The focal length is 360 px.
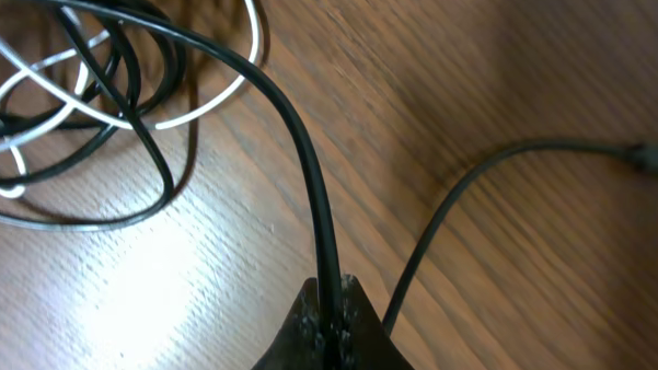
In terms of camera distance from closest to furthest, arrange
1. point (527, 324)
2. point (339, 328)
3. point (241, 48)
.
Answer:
point (339, 328)
point (241, 48)
point (527, 324)

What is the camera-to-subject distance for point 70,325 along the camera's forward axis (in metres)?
0.184

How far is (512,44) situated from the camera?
0.170 metres

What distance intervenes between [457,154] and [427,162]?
0.050ft

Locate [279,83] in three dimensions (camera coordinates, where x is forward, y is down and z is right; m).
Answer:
(0.169, -0.048, -0.024)

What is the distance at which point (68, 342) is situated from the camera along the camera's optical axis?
185mm

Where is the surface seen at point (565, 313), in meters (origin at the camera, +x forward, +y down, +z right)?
(0.190, 0.069, 0.126)

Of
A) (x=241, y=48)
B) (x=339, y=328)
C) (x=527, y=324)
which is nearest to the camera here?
(x=339, y=328)

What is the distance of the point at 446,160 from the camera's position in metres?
0.177

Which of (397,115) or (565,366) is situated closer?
(397,115)

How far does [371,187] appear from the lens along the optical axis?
0.177 m

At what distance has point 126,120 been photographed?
0.540 feet

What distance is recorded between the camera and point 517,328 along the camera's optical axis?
0.190 metres

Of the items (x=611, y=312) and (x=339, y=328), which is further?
(x=611, y=312)

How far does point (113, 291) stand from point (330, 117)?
0.143m

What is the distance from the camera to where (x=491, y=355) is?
192mm

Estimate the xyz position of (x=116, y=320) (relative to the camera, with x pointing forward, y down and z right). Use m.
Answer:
(0.183, 0.071, -0.112)

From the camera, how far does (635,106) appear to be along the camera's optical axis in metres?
0.176

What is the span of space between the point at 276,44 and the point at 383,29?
0.051 m

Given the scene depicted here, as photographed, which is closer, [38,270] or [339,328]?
[339,328]

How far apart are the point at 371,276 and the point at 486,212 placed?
0.219ft

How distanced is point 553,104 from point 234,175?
160 mm

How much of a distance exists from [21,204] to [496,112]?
240 millimetres
